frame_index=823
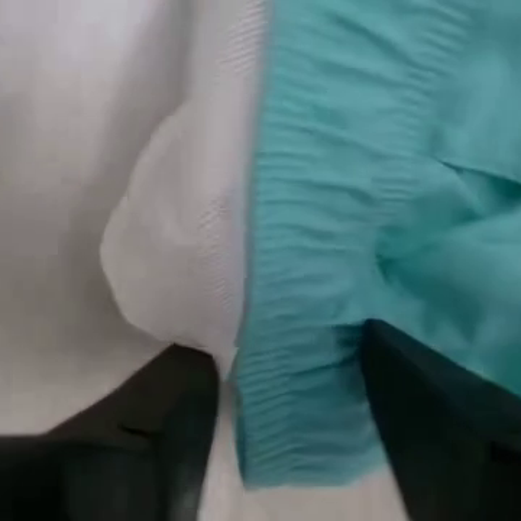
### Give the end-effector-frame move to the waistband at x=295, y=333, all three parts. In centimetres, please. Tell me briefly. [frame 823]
I'd say 0.0 centimeters to the right, 0.7 centimeters up and 0.8 centimeters back.

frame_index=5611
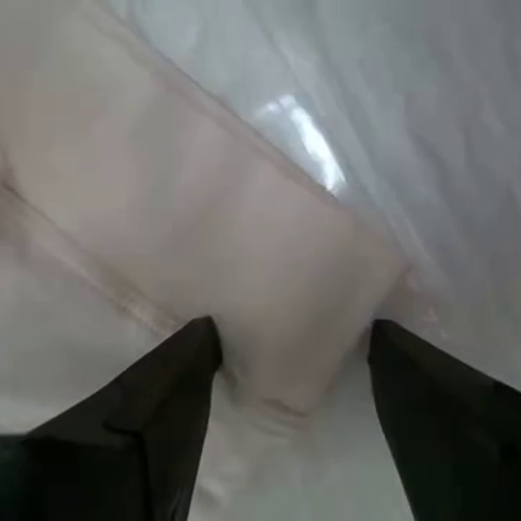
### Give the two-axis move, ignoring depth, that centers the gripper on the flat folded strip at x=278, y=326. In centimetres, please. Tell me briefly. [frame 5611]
Slide 0.3 centimeters to the left and 0.6 centimeters up.

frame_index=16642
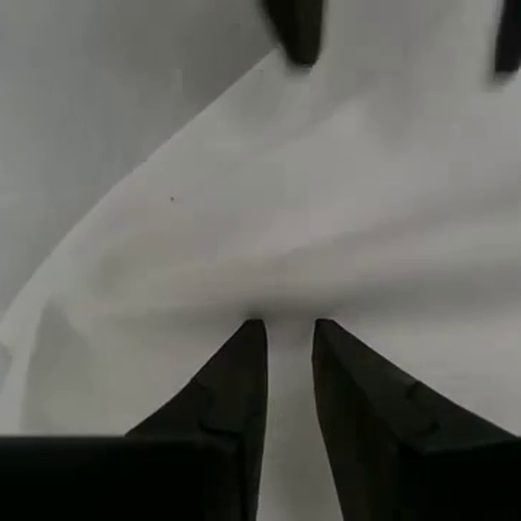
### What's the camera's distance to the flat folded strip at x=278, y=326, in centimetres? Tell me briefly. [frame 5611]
Maybe 10.5 centimeters.

